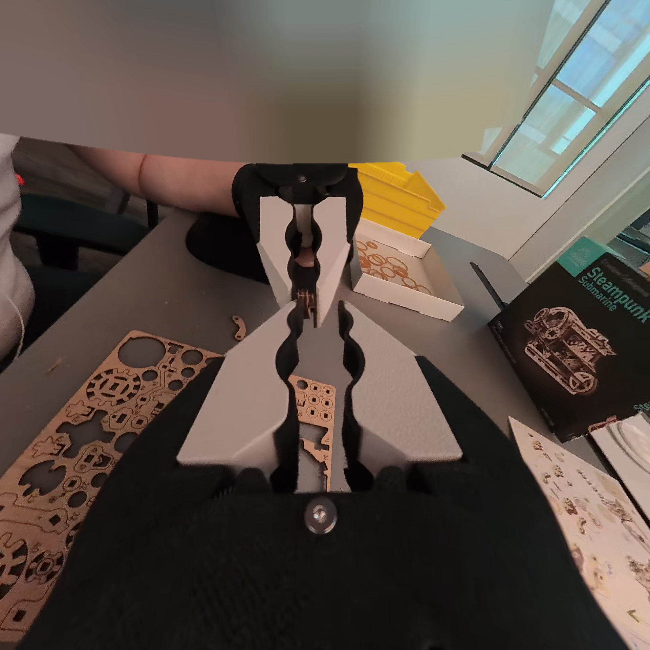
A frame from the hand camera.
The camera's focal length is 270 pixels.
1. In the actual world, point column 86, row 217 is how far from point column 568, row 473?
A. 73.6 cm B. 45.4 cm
A.
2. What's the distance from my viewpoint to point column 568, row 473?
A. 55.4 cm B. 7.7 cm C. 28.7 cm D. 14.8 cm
C.
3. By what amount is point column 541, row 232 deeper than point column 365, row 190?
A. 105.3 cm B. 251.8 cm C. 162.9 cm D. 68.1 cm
B.
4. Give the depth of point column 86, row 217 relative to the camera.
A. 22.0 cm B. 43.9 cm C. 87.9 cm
B.
